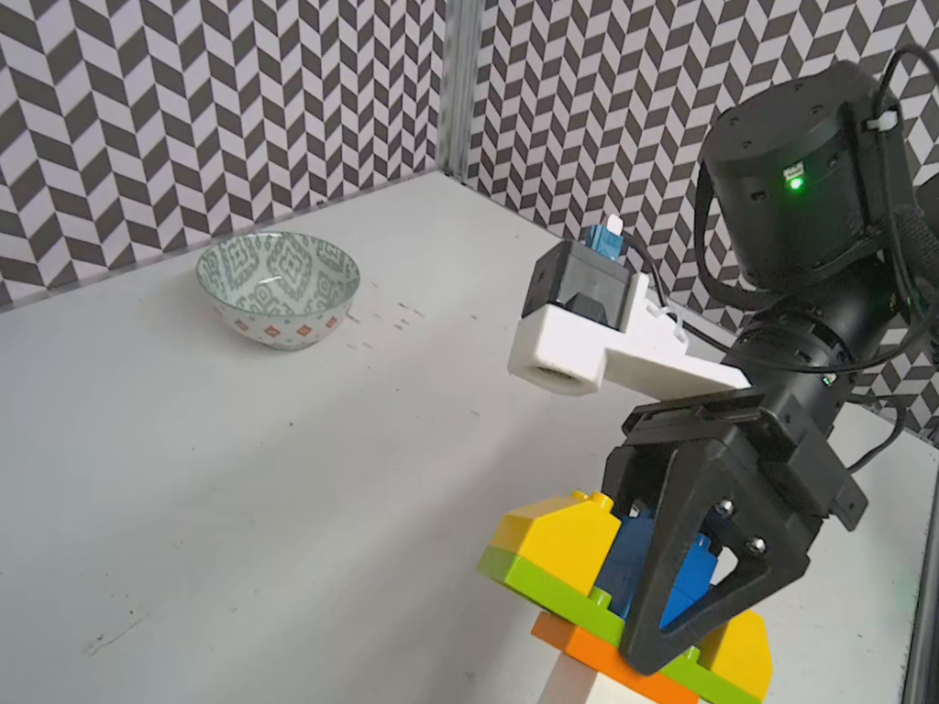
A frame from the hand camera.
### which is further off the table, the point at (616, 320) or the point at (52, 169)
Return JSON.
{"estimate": "point at (616, 320)"}

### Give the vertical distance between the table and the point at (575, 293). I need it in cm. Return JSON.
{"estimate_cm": 22.8}

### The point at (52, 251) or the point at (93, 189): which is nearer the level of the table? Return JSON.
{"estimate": "point at (52, 251)"}

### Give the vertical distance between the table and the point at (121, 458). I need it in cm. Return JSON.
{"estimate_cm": 0.0}

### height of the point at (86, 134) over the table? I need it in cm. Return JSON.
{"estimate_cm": 10.4}

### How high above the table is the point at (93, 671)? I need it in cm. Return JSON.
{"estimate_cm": 0.0}

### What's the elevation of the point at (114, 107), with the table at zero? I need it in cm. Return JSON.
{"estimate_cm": 11.9}

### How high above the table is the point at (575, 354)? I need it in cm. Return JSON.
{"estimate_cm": 21.3}

